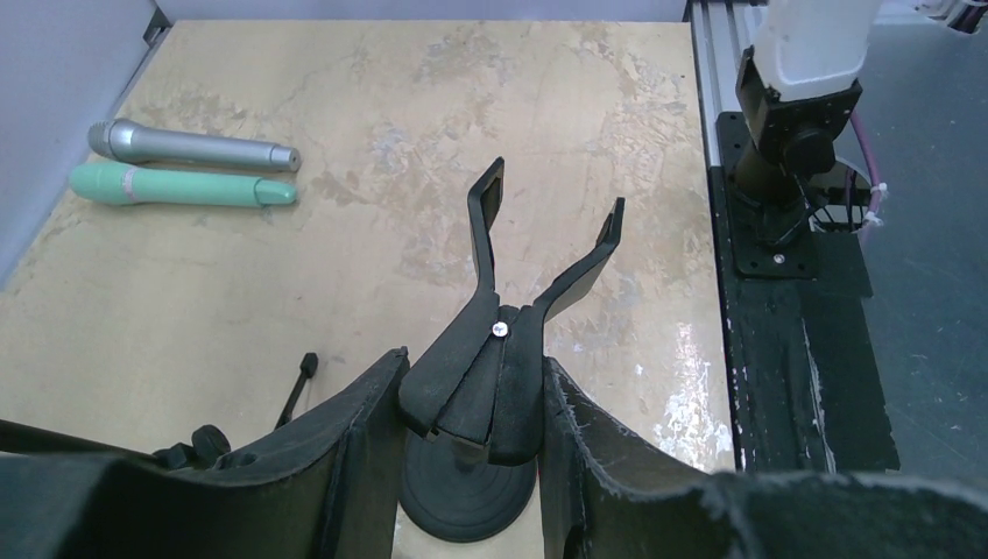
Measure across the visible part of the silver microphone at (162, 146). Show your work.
Real size ≈ 23.1 cm
Edges: (87, 134), (297, 168)
Size in the image = √((297 − 87)² + (168 − 134)²) = 213 px
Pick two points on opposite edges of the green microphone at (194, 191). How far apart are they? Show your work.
Real size ≈ 24.0 cm
Edges: (70, 178), (293, 202)
Size in the image = √((293 − 70)² + (202 − 178)²) = 224 px
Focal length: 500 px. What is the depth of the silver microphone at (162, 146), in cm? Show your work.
Depth = focal length × real size ÷ size in the image = 500 × 23.1 ÷ 213 = 54.2 cm
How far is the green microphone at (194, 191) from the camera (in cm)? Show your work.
Depth = focal length × real size ÷ size in the image = 500 × 24.0 ÷ 224 = 53.6 cm
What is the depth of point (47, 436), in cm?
19.1
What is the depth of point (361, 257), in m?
0.490
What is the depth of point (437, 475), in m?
0.380
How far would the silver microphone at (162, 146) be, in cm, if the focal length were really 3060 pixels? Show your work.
Depth = focal length × real size ÷ size in the image = 3060 × 23.1 ÷ 213 = 331.9 cm
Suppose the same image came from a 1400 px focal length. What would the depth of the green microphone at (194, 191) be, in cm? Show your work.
Depth = focal length × real size ÷ size in the image = 1400 × 24.0 ÷ 224 = 150.0 cm
